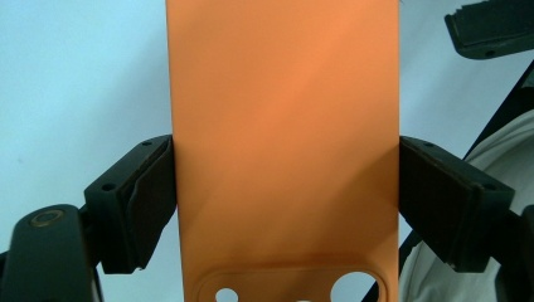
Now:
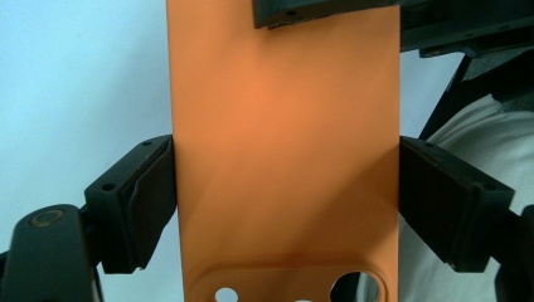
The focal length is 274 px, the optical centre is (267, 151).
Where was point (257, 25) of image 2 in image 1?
moved
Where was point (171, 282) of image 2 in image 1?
hidden
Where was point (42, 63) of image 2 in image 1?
[130, 27]
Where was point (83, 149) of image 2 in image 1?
[157, 109]
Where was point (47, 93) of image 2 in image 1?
[131, 55]
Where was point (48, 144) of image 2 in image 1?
[127, 101]
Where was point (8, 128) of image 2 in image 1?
[95, 84]
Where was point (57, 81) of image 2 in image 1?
[141, 44]
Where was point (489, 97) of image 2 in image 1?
out of view
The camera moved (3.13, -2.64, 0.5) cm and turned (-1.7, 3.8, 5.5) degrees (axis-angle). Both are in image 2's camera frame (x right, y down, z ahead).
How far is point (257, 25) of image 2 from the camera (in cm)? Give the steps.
Same point in image 1: it moved, so can't triangulate
Estimated depth ≈ 7.5 cm
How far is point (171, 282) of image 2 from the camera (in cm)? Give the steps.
Same point in image 1: hidden, so can't triangulate
Estimated depth ≈ 20.3 cm
